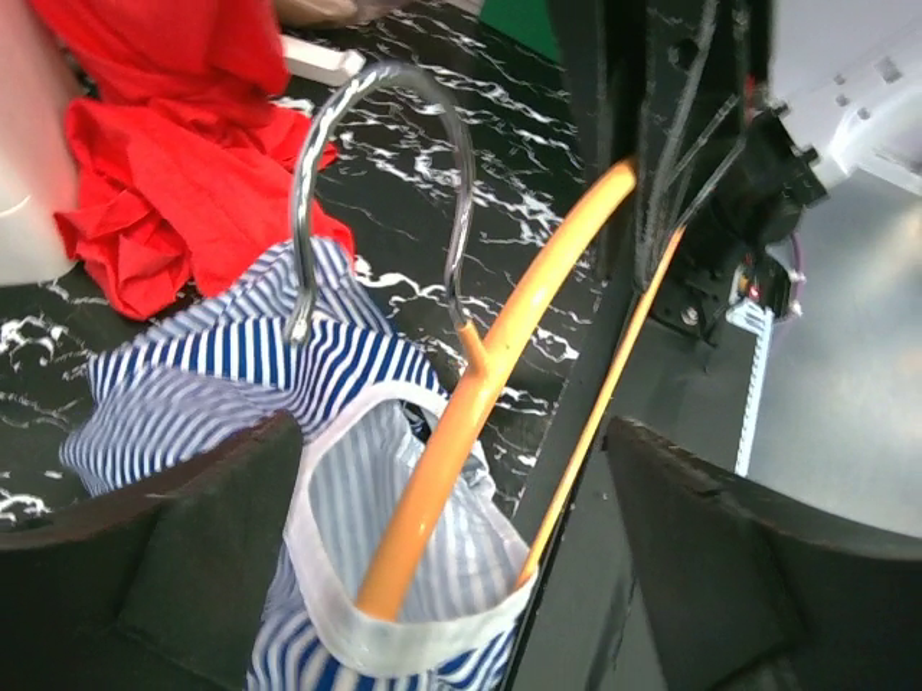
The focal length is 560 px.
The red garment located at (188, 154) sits 38.7 cm from the gripper's fingertips.
